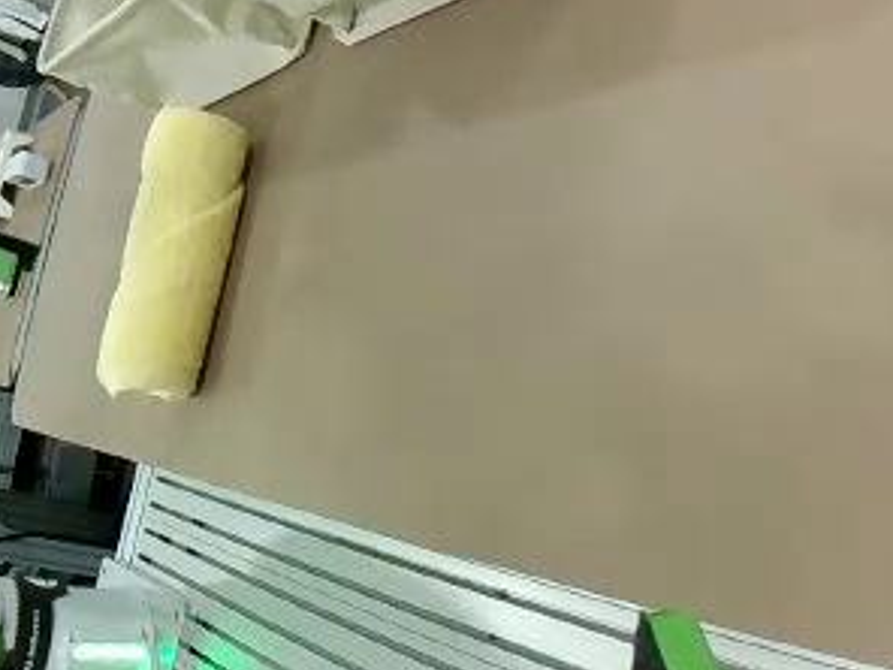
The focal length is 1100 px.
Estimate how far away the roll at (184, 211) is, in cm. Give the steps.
True size ≈ 21.4 cm
Edge pixels: (143, 395), (207, 112)
Size in pixels = √((207 - 143)² + (395 - 112)²) = 290 px
Depth = focal length · true size / size in pixels = 1100 · 21.4 / 290 = 81.2 cm
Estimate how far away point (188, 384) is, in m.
0.797
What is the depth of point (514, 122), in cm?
55.8
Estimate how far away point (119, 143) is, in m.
1.141
